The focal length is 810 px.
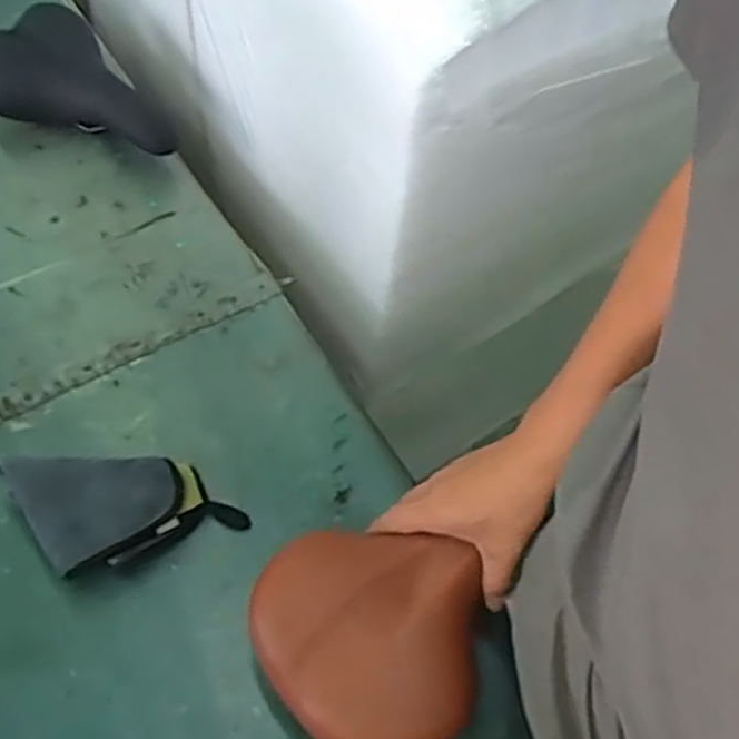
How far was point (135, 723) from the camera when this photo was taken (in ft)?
2.15

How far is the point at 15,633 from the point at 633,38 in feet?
2.47

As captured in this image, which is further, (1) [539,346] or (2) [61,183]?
(1) [539,346]

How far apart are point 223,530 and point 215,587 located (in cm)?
5.1

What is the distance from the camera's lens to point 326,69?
95.9 centimetres

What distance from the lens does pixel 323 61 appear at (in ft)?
3.13

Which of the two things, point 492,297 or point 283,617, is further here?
point 492,297

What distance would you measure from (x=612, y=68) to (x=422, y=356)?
1.466 ft

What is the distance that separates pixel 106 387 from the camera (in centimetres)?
80.8

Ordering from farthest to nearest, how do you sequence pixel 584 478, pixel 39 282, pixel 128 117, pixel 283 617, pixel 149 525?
pixel 128 117, pixel 39 282, pixel 149 525, pixel 283 617, pixel 584 478

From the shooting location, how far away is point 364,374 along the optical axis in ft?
3.31

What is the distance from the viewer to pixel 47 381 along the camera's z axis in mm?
805

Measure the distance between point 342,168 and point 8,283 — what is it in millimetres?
412

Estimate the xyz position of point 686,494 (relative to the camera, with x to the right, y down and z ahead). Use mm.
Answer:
(117, 46, 302)

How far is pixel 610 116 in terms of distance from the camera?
821 mm

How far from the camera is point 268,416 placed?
0.81 meters

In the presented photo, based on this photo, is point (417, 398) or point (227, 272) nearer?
point (227, 272)

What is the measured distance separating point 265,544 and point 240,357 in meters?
0.20

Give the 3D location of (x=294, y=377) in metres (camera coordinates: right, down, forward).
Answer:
(-0.077, 0.008, 0.828)

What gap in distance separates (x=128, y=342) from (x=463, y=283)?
0.39 meters

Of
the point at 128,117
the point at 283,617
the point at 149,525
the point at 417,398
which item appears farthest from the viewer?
the point at 417,398

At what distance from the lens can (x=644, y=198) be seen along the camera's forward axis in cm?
105.1

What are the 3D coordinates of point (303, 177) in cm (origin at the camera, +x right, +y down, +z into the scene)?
(-8.2, -23.8, 100.6)
